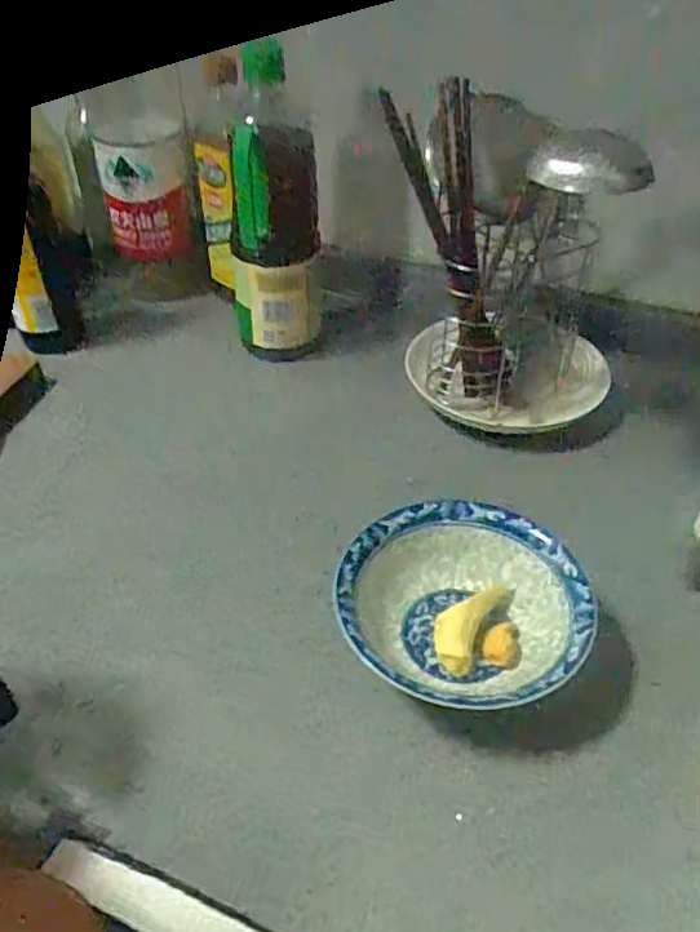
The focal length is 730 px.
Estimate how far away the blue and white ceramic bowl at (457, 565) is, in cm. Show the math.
Opposite edges: (333, 607), (599, 607)
Actual span ≈ 17.0 cm
Apparent span = 599 - 333 = 266 px
Depth = focal length · actual span / apparent span = 730 · 17.0 / 266 = 46.7 cm
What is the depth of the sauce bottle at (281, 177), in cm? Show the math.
Opposite edges: (273, 35), (277, 358)
Actual span ≈ 30.0 cm
Apparent span = √((277 - 273)² + (358 - 35)²) = 323 px
Depth = focal length · actual span / apparent span = 730 · 30.0 / 323 = 67.8 cm
